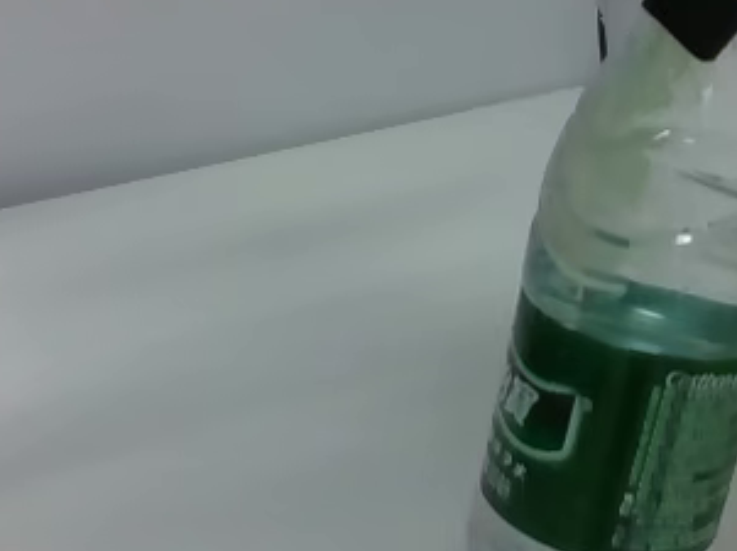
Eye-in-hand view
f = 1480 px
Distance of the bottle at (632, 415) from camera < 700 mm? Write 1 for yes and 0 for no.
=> 1
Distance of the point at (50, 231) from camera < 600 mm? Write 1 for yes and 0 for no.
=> 0
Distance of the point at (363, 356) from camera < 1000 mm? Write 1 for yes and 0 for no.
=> 1
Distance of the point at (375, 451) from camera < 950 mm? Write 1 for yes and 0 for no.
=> 1
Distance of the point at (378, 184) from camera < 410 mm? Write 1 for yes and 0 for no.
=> 0
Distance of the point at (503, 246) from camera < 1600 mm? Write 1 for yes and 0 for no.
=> 1
